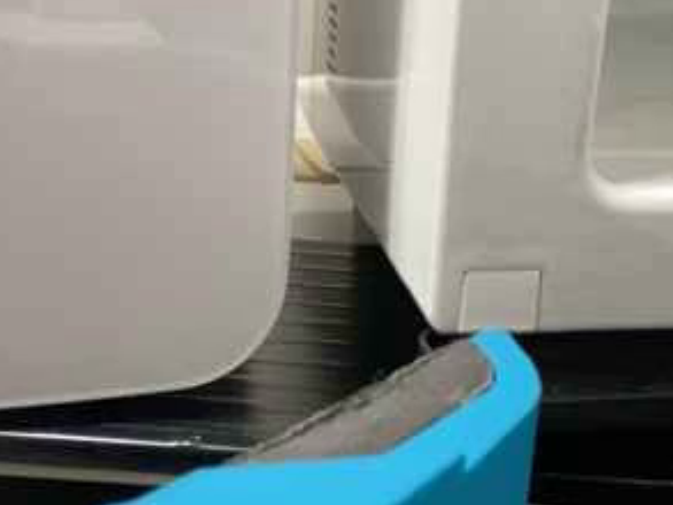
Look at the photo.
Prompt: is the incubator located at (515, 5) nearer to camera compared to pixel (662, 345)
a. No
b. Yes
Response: b

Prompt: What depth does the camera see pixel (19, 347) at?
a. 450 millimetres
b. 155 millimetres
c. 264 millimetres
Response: c

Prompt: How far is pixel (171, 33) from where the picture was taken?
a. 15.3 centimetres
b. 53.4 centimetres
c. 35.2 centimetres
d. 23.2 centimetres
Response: d

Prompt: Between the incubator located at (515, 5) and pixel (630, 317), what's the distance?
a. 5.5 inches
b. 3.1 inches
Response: b

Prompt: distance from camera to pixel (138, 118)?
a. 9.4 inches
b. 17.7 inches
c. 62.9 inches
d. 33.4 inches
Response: a

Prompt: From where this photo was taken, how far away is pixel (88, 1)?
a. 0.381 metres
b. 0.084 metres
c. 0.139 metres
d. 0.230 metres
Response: d

